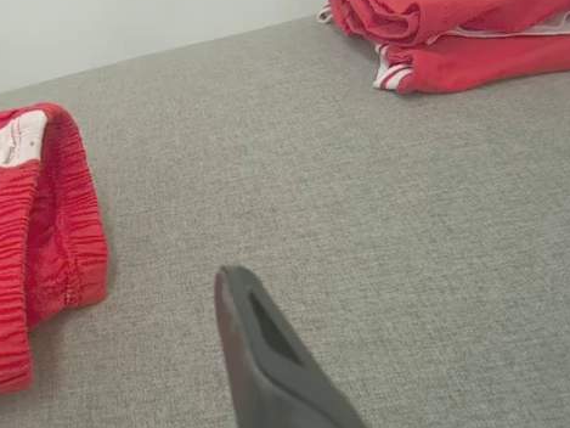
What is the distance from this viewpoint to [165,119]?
1.160ft

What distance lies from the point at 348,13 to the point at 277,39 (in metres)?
0.064

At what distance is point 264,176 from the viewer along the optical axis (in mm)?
294

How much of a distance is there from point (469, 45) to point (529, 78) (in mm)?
34

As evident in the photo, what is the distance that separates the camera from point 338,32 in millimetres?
452

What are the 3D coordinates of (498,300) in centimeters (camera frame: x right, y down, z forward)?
(7.1, 3.1, 22.9)

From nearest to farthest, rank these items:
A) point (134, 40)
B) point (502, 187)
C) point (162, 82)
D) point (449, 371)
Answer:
point (449, 371) < point (502, 187) < point (162, 82) < point (134, 40)

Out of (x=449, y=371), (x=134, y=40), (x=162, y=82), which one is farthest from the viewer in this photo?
(x=134, y=40)

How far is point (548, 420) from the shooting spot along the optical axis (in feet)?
0.629

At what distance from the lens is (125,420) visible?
0.625 feet

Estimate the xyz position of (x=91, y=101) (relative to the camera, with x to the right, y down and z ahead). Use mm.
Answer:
(-130, -78, 399)

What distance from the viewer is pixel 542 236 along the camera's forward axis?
0.254 meters

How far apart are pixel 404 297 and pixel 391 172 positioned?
7.7 centimetres

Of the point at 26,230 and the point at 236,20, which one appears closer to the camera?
the point at 26,230

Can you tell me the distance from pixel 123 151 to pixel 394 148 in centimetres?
13.8

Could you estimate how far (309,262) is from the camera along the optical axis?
24.6 cm

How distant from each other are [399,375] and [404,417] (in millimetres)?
16

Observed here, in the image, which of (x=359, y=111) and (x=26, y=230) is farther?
(x=359, y=111)

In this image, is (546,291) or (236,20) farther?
(236,20)

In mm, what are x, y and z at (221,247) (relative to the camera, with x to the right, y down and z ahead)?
(-26, 14, 255)

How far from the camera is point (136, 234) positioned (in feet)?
0.869

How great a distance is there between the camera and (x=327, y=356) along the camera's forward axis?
0.692 feet

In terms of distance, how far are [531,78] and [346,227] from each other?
15.2 centimetres
